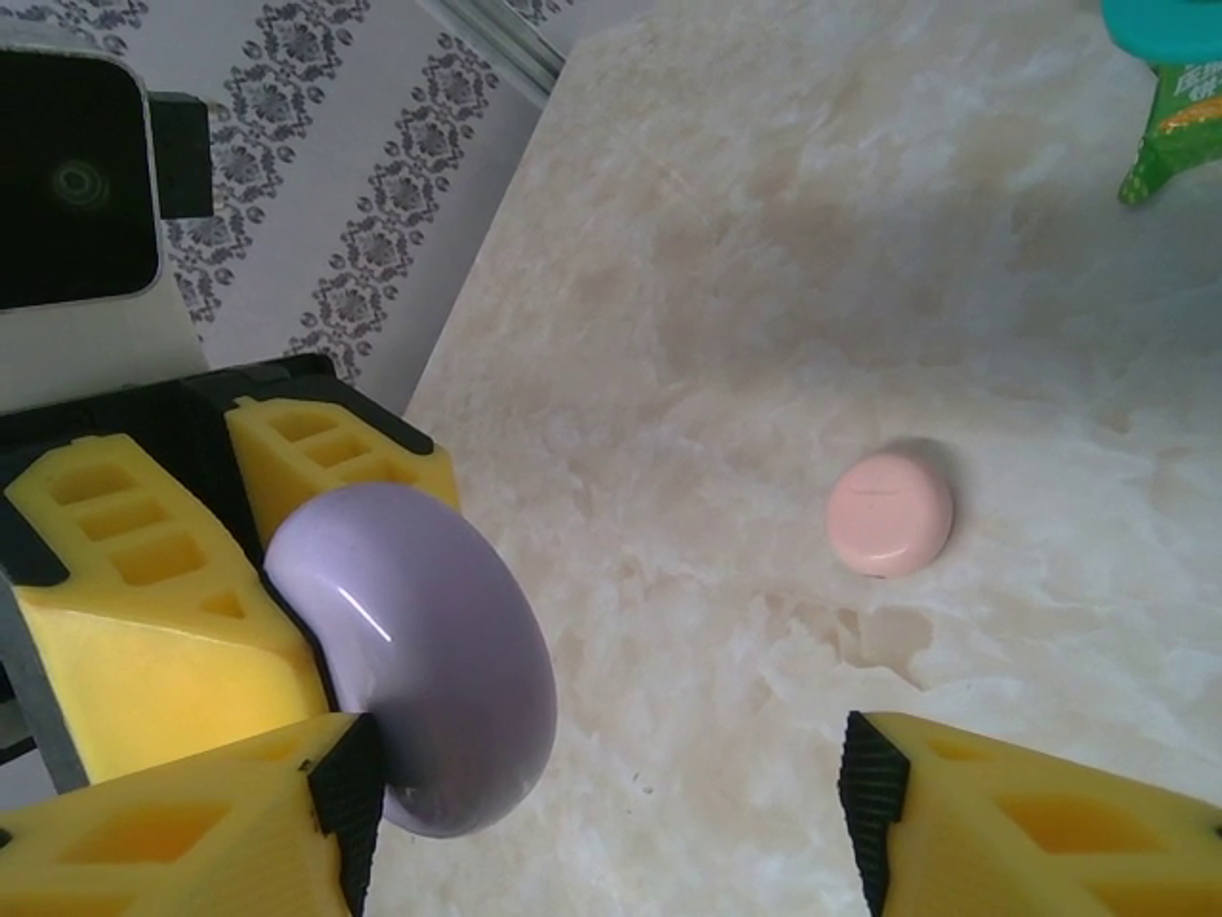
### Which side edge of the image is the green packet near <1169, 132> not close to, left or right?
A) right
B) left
B

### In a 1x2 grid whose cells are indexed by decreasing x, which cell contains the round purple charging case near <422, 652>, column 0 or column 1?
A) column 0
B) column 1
B

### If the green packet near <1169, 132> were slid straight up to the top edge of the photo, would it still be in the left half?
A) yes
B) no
B

